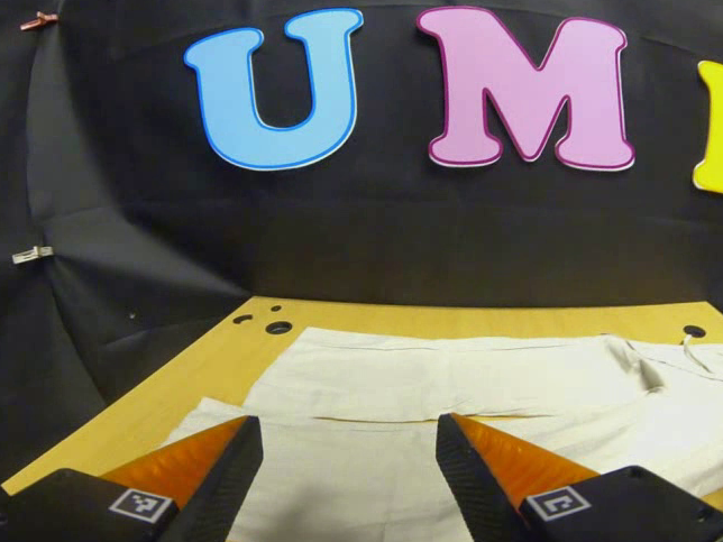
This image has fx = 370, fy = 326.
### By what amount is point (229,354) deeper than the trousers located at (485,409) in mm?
172 millimetres

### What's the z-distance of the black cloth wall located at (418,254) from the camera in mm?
631 millimetres

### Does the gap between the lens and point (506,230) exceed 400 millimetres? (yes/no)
yes

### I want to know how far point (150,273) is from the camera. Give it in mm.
748 millimetres

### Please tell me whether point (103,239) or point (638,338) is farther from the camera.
point (103,239)

